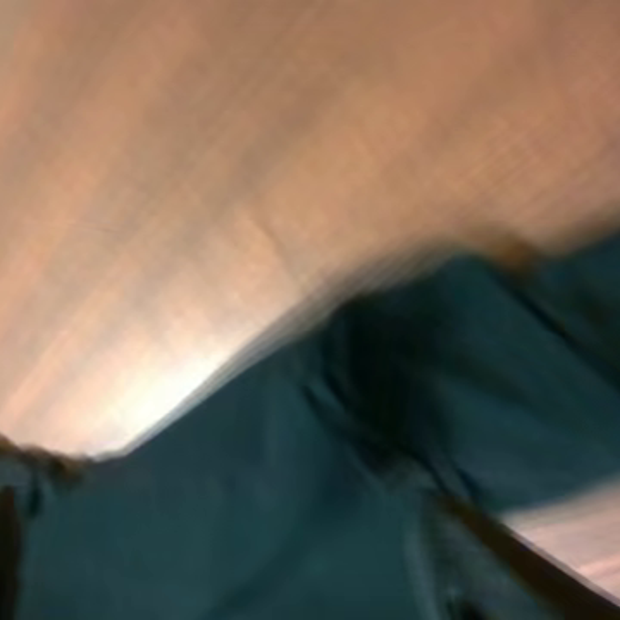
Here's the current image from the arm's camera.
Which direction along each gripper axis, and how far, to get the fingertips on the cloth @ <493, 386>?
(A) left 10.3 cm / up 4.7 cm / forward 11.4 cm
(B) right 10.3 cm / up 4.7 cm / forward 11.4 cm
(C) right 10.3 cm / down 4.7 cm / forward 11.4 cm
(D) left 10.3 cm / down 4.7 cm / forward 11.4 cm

(C)

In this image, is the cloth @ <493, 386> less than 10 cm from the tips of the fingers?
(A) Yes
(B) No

(B)

